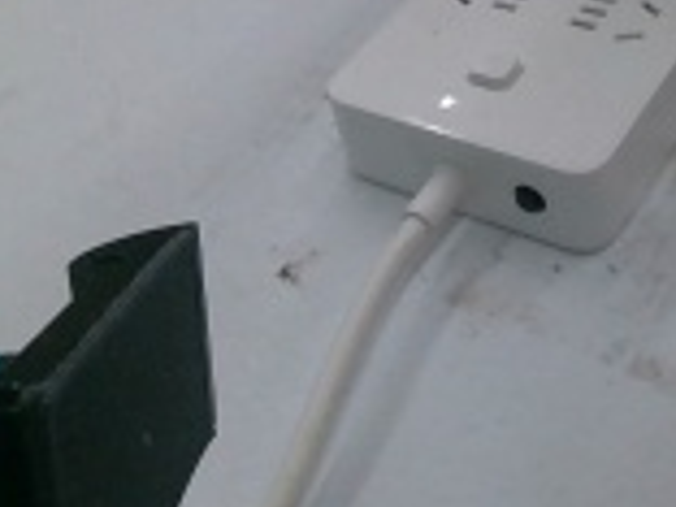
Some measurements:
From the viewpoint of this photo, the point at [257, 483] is 218 millimeters away.
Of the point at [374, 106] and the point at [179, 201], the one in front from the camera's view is the point at [374, 106].
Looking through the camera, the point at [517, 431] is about 210 millimeters away.
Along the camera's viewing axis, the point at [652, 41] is 247 millimeters out.
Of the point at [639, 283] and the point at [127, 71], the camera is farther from the point at [127, 71].
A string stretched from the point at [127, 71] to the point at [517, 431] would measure 216 millimeters.
